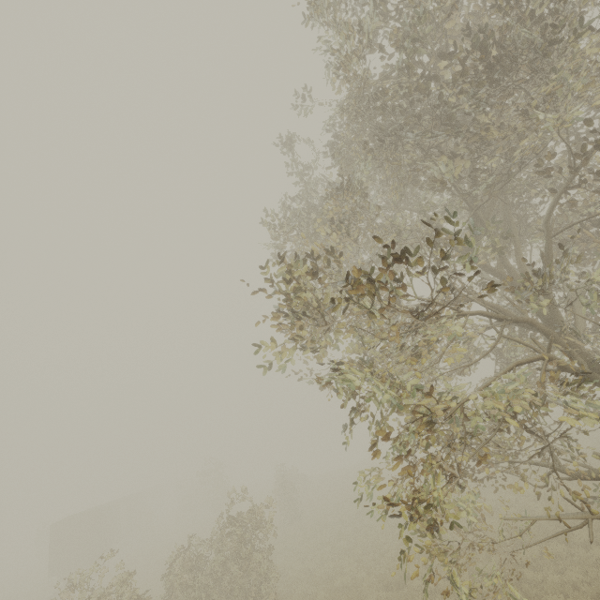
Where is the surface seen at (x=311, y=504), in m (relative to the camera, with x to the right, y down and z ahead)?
(1.04, 18.21, 26.67)

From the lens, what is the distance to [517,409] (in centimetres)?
371

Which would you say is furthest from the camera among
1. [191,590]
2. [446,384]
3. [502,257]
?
[191,590]

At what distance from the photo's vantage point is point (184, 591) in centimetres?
1116

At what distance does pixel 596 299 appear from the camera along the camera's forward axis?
172 inches

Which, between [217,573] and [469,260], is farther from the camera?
[217,573]

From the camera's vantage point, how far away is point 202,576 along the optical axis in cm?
1159

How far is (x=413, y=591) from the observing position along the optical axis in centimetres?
994

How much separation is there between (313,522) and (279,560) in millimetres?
6585

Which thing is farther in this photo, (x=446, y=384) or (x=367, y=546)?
(x=367, y=546)

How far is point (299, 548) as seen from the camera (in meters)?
17.8

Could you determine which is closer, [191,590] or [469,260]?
[469,260]

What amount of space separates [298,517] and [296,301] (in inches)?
1023

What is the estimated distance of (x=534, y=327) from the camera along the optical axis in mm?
5902

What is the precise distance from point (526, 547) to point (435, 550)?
1.57 meters

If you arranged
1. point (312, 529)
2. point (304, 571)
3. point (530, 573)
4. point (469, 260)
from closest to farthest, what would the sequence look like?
point (469, 260) → point (530, 573) → point (304, 571) → point (312, 529)

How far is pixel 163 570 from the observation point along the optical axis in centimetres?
2148

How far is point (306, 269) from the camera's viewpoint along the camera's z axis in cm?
445
